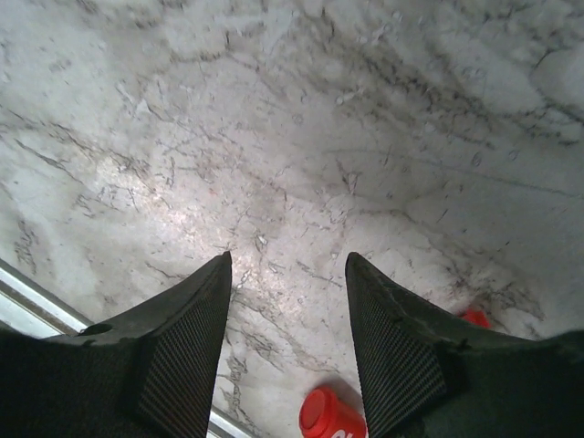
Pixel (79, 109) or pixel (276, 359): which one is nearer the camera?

Pixel (79, 109).

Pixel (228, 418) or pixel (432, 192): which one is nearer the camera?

Pixel (432, 192).

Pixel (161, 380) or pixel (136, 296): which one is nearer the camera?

Pixel (161, 380).

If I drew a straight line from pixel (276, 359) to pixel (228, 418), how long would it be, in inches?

Around 2.7 inches.

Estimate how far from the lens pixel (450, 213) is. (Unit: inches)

Around 9.1 inches.

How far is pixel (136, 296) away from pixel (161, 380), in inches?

Around 8.1 inches.

